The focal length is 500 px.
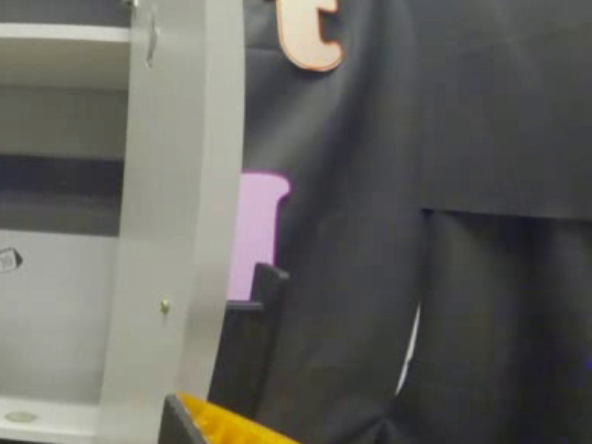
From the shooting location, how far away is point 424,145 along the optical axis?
1.188 m

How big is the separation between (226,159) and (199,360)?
89mm

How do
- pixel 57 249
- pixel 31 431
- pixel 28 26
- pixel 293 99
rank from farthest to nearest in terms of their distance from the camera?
1. pixel 293 99
2. pixel 57 249
3. pixel 31 431
4. pixel 28 26

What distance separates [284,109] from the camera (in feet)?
3.446

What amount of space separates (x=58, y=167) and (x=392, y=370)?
3.222 ft

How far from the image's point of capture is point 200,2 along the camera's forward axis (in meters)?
0.177

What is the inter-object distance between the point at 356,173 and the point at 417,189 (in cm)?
18.3

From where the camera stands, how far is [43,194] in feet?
2.199

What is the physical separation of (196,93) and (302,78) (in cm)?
93.2

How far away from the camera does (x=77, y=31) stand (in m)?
0.363

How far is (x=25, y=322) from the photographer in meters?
0.681

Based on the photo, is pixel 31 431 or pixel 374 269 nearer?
pixel 31 431

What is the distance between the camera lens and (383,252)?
117.2cm

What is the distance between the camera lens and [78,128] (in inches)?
25.76

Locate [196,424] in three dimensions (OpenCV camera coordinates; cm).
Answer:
(-2.3, 6.6, 13.1)

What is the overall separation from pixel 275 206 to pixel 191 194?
83.8 cm

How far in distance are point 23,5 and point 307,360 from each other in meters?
1.005

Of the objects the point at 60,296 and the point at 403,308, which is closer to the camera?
the point at 60,296

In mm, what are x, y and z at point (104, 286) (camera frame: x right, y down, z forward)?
(-299, 118, 726)

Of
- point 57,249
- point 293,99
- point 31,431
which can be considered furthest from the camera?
point 293,99

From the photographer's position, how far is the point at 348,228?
3.714ft

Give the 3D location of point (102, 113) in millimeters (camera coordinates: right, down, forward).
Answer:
(-277, -185, 667)

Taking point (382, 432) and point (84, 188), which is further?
point (382, 432)
